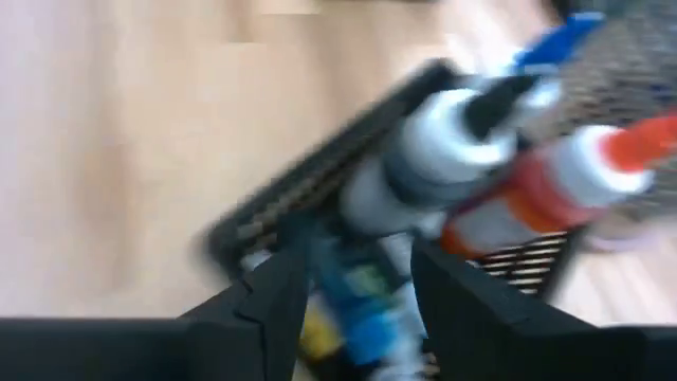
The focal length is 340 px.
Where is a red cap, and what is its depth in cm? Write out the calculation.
Pixel: (642, 143)
Opposite edges: (635, 124), (653, 161)
Apparent size = sqrt((653 - 635)^2 + (161 - 124)^2) = 41 px
Real size: about 1.3 cm
Distance from the camera = focal length * real size / apparent size = 340 * 1.3 / 41 = 10.8 cm
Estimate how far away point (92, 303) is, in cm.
14.2
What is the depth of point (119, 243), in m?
0.154
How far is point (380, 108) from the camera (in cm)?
16.0
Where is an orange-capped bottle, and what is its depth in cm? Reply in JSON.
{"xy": [584, 173], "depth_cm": 11.5}
